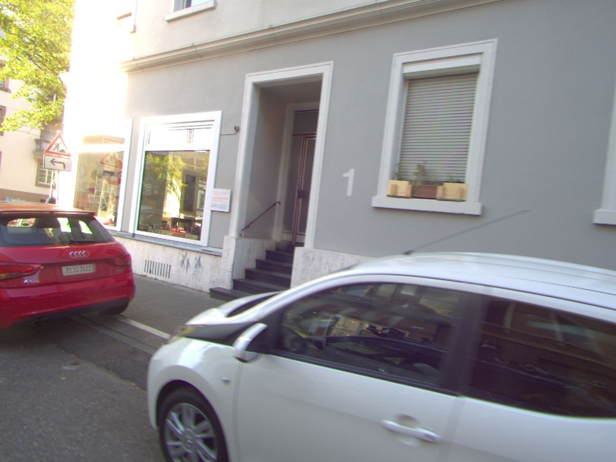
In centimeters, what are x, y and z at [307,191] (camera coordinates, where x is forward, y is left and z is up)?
(777, 1, 77)

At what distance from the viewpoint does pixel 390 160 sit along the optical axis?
17.6 ft

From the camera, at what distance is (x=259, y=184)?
734cm

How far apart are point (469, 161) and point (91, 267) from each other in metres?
4.79

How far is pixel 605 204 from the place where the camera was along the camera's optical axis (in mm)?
4002

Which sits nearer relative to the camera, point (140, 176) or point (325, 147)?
point (325, 147)

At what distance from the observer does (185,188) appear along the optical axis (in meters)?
16.4

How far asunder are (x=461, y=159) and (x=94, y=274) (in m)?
4.76

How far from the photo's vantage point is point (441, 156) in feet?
16.9

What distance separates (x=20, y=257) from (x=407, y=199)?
4.51 m

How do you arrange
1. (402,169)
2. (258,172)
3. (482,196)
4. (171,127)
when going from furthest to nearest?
(171,127) → (258,172) → (402,169) → (482,196)

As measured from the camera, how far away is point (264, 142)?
7346 millimetres

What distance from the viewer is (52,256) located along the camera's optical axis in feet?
13.7

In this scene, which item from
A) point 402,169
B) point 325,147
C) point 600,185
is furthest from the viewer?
point 325,147

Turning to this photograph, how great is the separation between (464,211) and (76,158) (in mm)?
9586

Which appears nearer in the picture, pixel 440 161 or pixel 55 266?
pixel 55 266

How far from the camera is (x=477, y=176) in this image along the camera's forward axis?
4739mm

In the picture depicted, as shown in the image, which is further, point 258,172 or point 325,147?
point 258,172

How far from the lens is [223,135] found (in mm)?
7268

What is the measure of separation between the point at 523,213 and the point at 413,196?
4.51 ft

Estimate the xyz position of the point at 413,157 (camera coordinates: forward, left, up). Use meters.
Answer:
(5.34, -1.50, 1.00)

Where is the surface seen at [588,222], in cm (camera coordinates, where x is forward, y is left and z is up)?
(406, -309, 9)

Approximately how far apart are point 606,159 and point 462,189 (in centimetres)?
151
